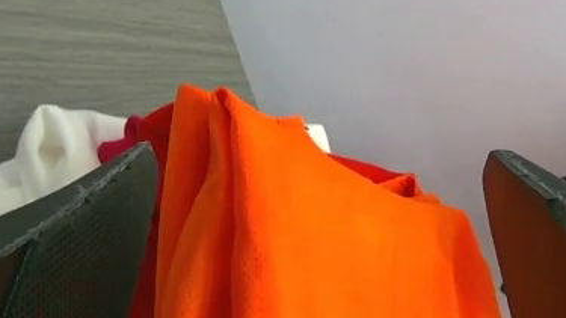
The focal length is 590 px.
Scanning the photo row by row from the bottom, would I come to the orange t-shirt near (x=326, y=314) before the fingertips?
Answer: Yes.
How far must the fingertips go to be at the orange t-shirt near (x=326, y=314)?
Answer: My estimate: 0.077 meters.
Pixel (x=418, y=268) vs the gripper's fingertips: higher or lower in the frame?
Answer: In the frame, pixel (x=418, y=268) appears lower than the gripper's fingertips.
